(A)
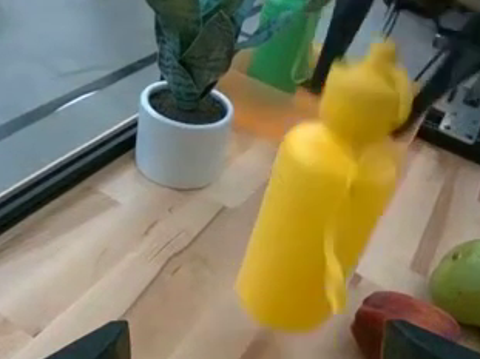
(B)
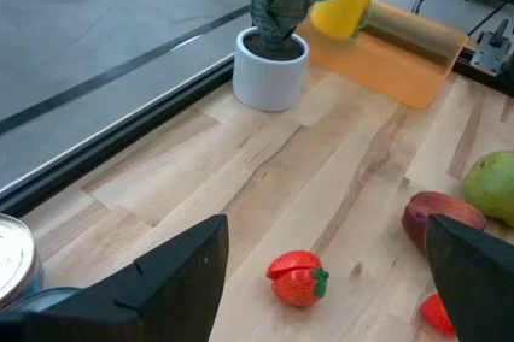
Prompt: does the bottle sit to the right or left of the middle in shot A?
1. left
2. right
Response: 2. right

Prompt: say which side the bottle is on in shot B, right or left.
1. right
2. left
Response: 1. right

